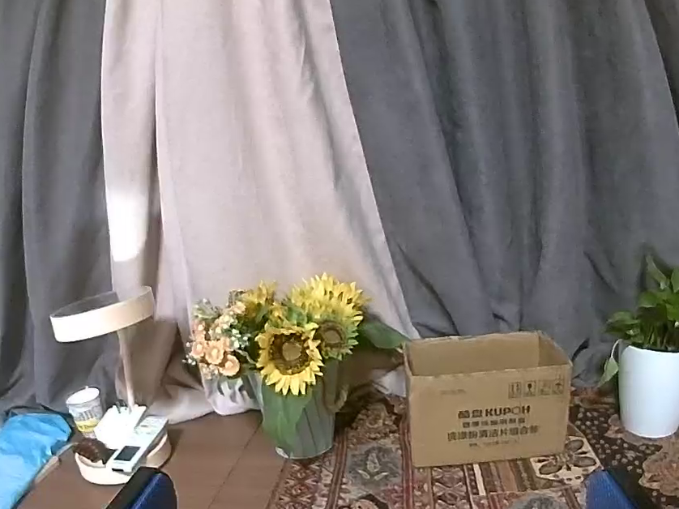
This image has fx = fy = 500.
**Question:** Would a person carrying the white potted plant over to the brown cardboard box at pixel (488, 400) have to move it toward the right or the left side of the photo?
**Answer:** Left

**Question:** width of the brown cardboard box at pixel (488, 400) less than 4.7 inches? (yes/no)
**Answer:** No

